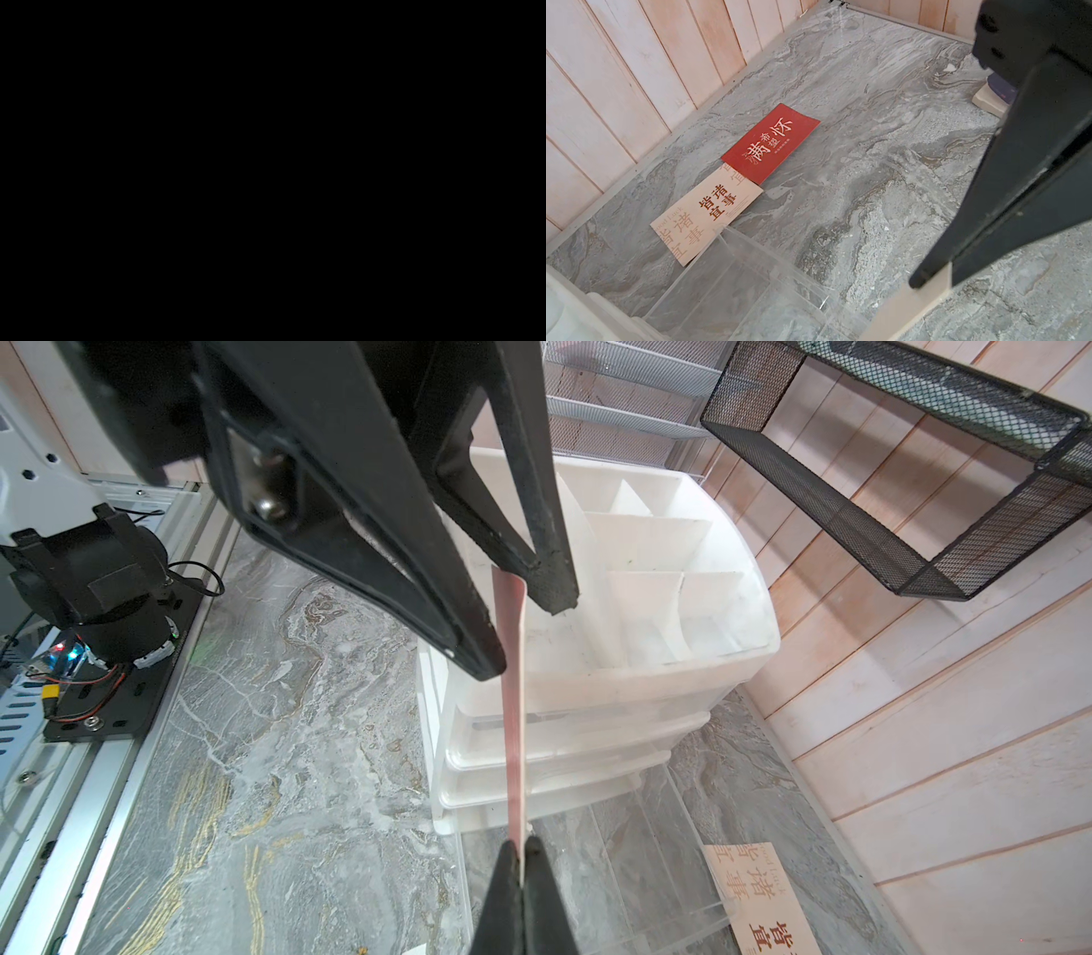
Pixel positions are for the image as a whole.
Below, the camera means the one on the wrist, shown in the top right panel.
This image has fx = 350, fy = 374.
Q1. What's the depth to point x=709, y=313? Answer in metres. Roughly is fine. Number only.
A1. 0.41

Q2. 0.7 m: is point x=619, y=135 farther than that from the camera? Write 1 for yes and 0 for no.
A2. 0

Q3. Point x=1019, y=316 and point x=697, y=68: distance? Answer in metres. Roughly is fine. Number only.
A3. 0.58

